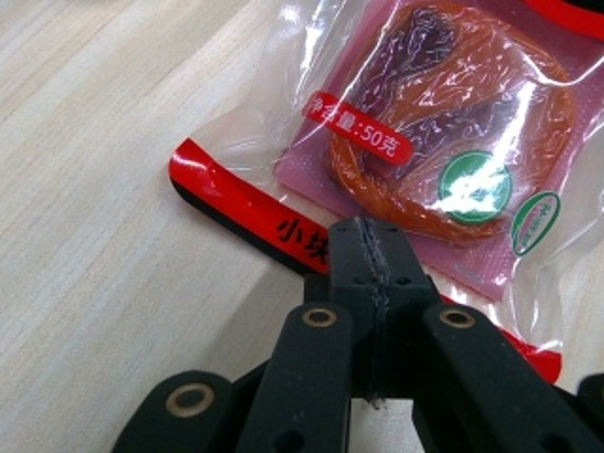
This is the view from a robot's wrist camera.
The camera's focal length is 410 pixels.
quick q: pixel (x=278, y=272) under 5 centimetres from the cam? (yes/no) No.
Camera-to-pixel (x=503, y=136) range (centimetres)? Approximately 10.5 centimetres.
Quick check: how far is pixel (x=503, y=136) from pixel (x=278, y=272) (centimetres)? Approximately 7.0 centimetres.
What depth does the camera see pixel (x=355, y=127) at (centimetres)? Approximately 10.9 centimetres.
What's the camera's distance to pixel (x=150, y=151) (centimetres)? Approximately 12.0 centimetres.
Please tell me the depth of pixel (x=270, y=121) as seen from the camera. [centimetres] Approximately 12.7 centimetres.
